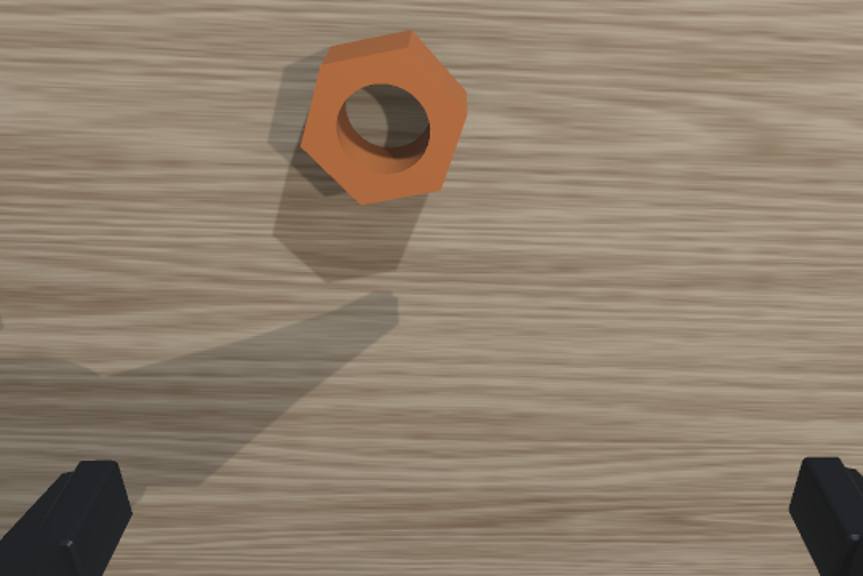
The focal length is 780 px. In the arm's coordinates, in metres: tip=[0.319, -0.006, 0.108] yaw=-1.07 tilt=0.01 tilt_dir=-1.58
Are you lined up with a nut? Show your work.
Nut: pixel (371, 160)
Spot straight below the gripper: (457, 180)
Offset right in the picture ≈ -0.024 m
Offset up in the picture ≈ 0.011 m
Picture right, in the arm's axes = (cos(yaw), sin(yaw)) = (cos(-1.07), sin(-1.07)) = (0.480, -0.877)
Picture up, in the arm's axes = (-sin(yaw), cos(yaw)) = (0.877, 0.480)
Move = offset right * picture right + offset up * picture up = -0.024 * (0.480, -0.877) + 0.011 * (0.877, 0.480) = (-0.002, 0.026) m
Goal = tip + move = (0.319, -0.006) + (-0.002, 0.026) = (0.317, 0.020) m
Distance to move = sqrt((-0.002)^2 + 0.026^2) = 0.026 m
Lined up (within 0.02 m)? 0.026 >= 0.02, so no
